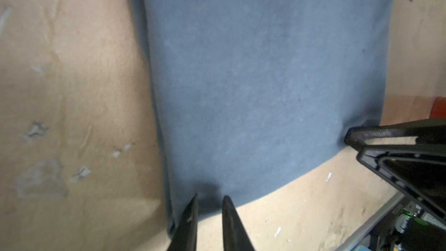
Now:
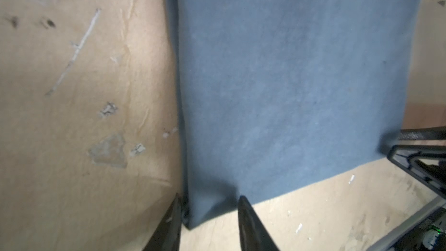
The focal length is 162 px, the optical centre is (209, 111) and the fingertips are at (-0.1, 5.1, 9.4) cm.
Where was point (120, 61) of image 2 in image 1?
[47, 71]
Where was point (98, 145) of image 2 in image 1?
[25, 174]
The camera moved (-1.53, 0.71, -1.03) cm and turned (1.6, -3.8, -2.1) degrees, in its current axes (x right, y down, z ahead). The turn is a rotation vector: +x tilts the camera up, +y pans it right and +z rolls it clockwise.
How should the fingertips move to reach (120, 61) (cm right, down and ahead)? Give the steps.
Same point in image 1: (47, 71)
Lens distortion: small
With the camera's turn undone = (47, 71) rotated by (-1.6, 3.8, 2.1) degrees = (69, 73)
Disparity in x = 69 - 120 = -51 px
Pixels from centre = 69 - 209 = -140 px
Depth = (focal length * move right - pixels from centre * move ahead) / disparity = (162 * (-1.53) - (-140) * (-1.03)) / (-51) = (-247.86 - 144.2) / (-51) = -392.06 / (-51) = 7.7 cm
Right of the camera: about -4.2 cm
Down from the camera: about -2.2 cm
From the fingertips = (right, down, depth) - fingertips = (-4.2, -2.2, 7.7) - (-0.1, 5.1, 9.4) = (-4.1, -7.3, -1.7) cm
Between the fingers? no
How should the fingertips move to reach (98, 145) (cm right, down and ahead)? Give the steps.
Same point in image 1: (25, 174)
Lens distortion: small
With the camera's turn undone = (25, 174) rotated by (-1.6, 3.8, 2.1) degrees = (44, 168)
Disparity in x = 44 - 98 = -54 px
Pixels from centre = 44 - 209 = -165 px
Depth = (focal length * move right - pixels from centre * move ahead) / disparity = (162 * (-1.53) - (-165) * (-1.03)) / (-54) = (-247.86 - 169.95) / (-54) = -417.81 / (-54) = 7.7 cm
Right of the camera = (x - centre x) * depth / focal length = (98 - 209) * 7.7 / 162 = -5.3 cm
Down from the camera = (y - centre y) * depth / focal length = (145 - 111) * 7.7 / 162 = 1.6 cm
From the fingertips = (right, down, depth) - fingertips = (-5.3, 1.6, 7.7) - (-0.1, 5.1, 9.4) = (-5.2, -3.5, -1.7) cm
Between the fingers? no
